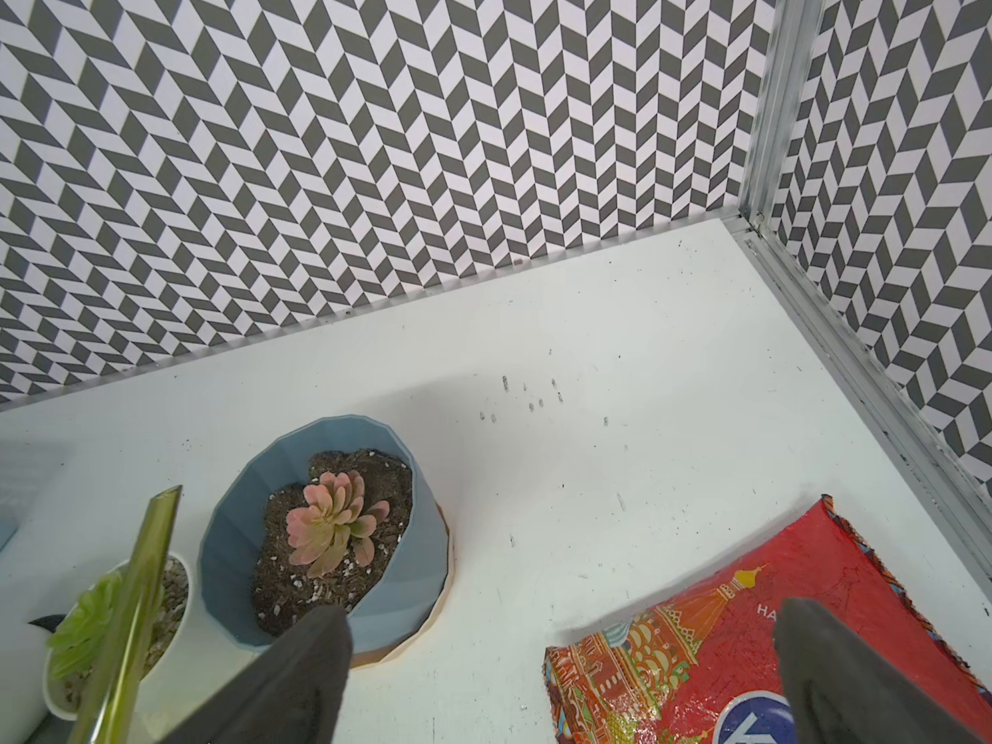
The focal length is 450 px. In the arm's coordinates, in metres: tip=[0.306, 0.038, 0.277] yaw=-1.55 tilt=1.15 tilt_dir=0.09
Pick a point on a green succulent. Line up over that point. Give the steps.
Green succulent: pixel (77, 620)
Going straight down, the gripper lands at: (589, 703)
Offset right in the picture ≈ -0.303 m
Offset up in the picture ≈ 0.033 m
Picture right, in the arm's axes = (cos(yaw), sin(yaw)) = (cos(-1.55), sin(-1.55)) = (0.021, -1.000)
Picture up, in the arm's axes = (-sin(yaw), cos(yaw)) = (1.000, 0.021)
Move = offset right × picture right + offset up × picture up = -0.303 × (0.021, -1.000) + 0.033 × (1.000, 0.021) = (0.027, 0.304) m
Goal = tip + move = (0.306, 0.038) + (0.027, 0.304) = (0.333, 0.342) m
Length of the move = √(0.027² + 0.304²) = 0.305 m
Lined up to begin with (within 0.02 m)? 0.305 ≥ 0.02, so no
